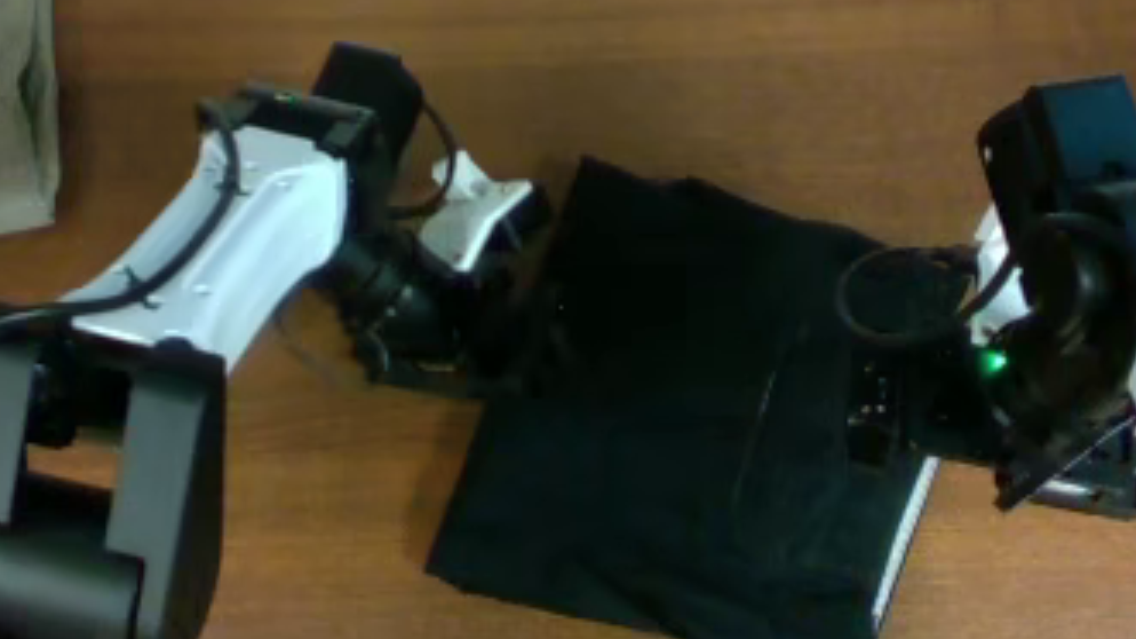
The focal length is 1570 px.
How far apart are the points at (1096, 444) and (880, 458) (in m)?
0.095
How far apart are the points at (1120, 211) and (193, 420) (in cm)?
32.8
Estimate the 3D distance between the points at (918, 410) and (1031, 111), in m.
0.141
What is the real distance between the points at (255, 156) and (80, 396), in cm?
15.4
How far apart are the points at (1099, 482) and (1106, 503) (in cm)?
1.4
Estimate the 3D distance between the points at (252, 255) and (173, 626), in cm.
15.4
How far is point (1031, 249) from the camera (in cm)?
64.1
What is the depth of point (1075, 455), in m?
0.700
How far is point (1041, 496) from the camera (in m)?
0.710
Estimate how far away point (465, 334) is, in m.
0.834
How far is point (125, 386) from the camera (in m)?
0.575
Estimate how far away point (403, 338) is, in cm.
84.4
